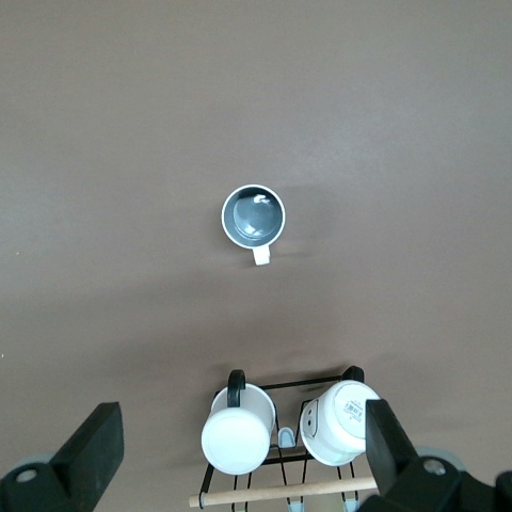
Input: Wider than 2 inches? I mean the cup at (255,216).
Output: Yes
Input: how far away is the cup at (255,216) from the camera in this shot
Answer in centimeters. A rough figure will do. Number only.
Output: 59
